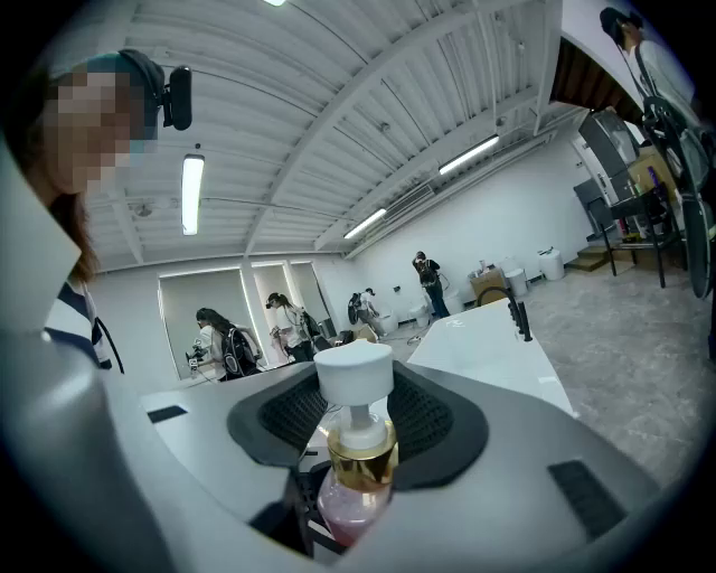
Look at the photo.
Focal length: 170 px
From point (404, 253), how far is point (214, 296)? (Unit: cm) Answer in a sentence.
The 3D distance between point (404, 253) and point (214, 296) comes to 428.7 cm.
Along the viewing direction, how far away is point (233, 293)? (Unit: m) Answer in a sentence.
The camera is separated from point (233, 293) by 2.788 m.
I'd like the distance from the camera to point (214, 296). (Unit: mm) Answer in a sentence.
The distance from the camera to point (214, 296) is 2529 mm.
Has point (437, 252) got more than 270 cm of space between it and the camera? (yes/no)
yes
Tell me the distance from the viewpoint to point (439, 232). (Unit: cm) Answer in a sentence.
The depth of point (439, 232) is 363.7 cm.
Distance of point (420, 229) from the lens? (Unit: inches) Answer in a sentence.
Point (420, 229) appears at a camera distance of 153.7 in.
